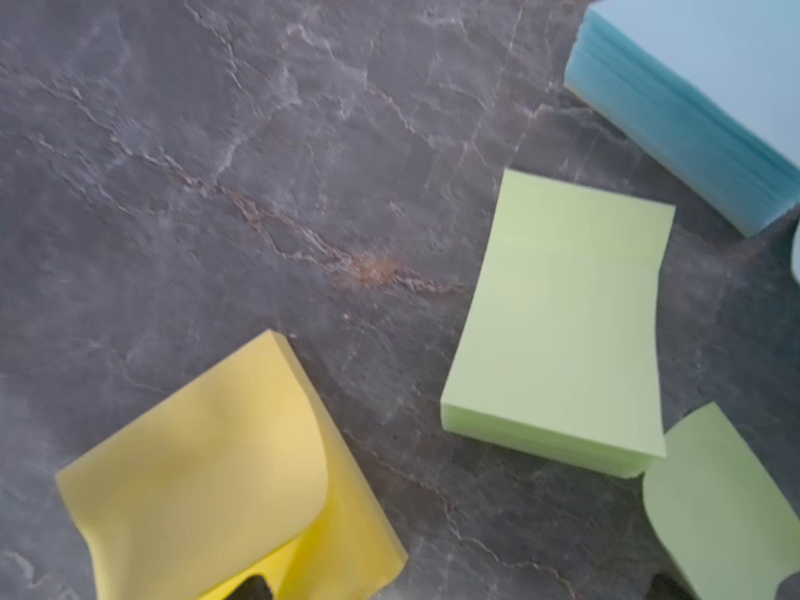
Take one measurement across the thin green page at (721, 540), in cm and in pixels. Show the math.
Real size ~ 3.7 cm
Endpoints: (680, 568), (784, 499)
Size in the image = sqrt((784 - 680)**2 + (568 - 499)**2) = 125 px
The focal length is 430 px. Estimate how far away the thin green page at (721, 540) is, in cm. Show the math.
Depth = focal length * real size / size in the image = 430 * 3.7 / 125 = 12.7 cm
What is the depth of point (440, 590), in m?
0.13
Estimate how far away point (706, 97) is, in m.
0.12
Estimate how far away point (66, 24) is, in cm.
15.3
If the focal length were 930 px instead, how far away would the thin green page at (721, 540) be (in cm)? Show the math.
Depth = focal length * real size / size in the image = 930 * 3.7 / 125 = 27.5 cm
